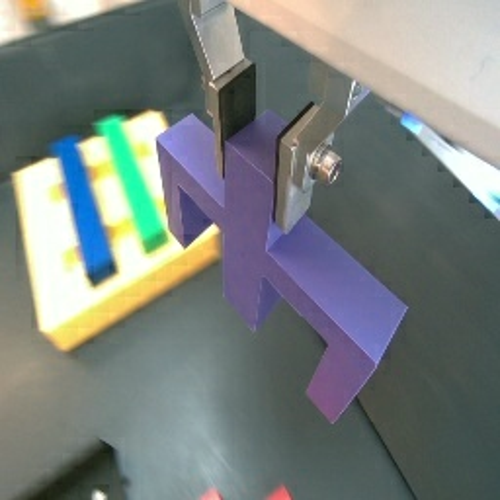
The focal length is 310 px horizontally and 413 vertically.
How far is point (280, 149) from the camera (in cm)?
11.5
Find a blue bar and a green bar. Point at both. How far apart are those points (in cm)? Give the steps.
Blue bar: pixel (79, 196), depth ≈ 40.9 cm
Green bar: pixel (133, 172), depth ≈ 43.4 cm
Difference across the image ≈ 7.1 cm
Depth difference = 43.4 - 40.9 = 2.5 cm
Straight-line distance = √(difference across the image² + depth difference²) = √(7.1² + 2.5²) = 7.5 cm
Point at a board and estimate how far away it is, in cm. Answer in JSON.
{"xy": [86, 274], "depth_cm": 36.3}
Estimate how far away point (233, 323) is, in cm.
42.1
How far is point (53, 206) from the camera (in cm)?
43.8
